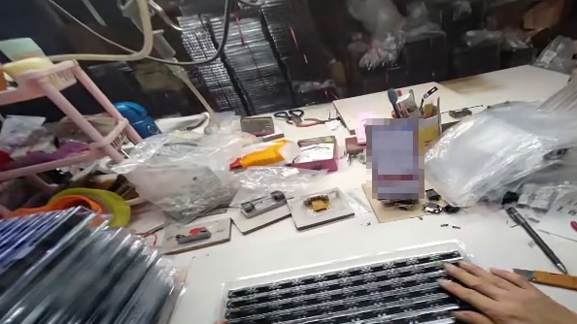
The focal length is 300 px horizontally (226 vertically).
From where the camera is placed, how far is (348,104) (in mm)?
1042

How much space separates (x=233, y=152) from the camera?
70.2 cm

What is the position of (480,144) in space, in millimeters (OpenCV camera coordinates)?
(326, -44, 498)

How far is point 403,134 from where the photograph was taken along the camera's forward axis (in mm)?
490

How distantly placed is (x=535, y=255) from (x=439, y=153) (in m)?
0.307

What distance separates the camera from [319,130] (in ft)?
3.230

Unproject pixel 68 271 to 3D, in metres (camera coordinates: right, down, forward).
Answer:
(-0.220, 0.149, 0.321)

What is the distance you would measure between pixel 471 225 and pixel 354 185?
0.247m

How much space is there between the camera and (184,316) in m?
0.375

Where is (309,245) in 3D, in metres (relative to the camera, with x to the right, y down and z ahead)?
(0.031, 0.173, 0.460)

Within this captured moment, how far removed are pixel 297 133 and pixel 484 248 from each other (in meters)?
0.717

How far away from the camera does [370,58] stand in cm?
244.3

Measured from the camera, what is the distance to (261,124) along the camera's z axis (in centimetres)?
107.7

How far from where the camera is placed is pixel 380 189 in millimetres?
476

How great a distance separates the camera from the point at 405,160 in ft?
1.585
